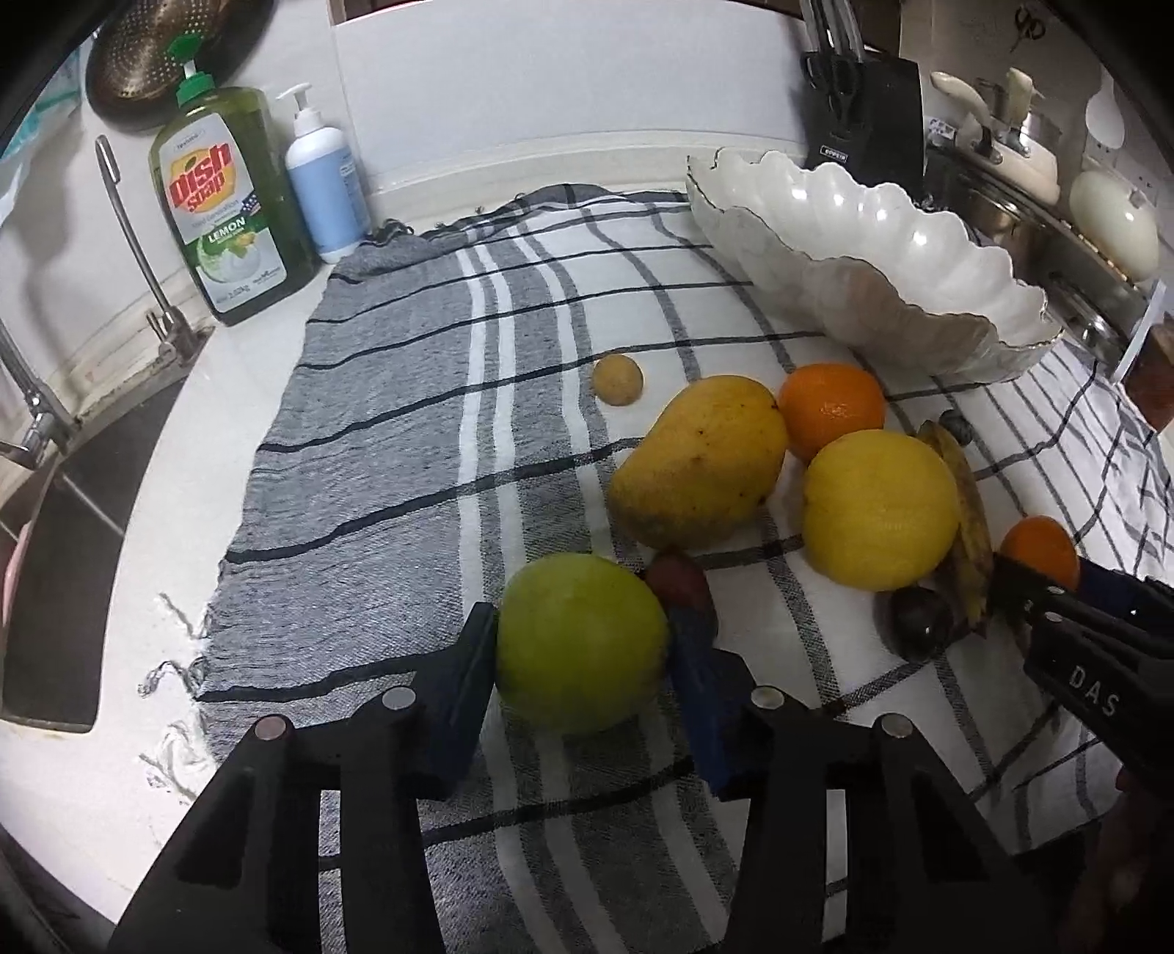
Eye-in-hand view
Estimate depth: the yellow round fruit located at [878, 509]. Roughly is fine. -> 0.11 m.
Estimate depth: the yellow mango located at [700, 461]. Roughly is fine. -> 0.14 m.
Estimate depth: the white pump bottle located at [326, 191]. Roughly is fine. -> 0.28 m.
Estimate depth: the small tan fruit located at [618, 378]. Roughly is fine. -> 0.19 m.
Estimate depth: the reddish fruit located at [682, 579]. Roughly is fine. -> 0.13 m.
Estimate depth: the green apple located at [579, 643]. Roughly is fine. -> 0.10 m.
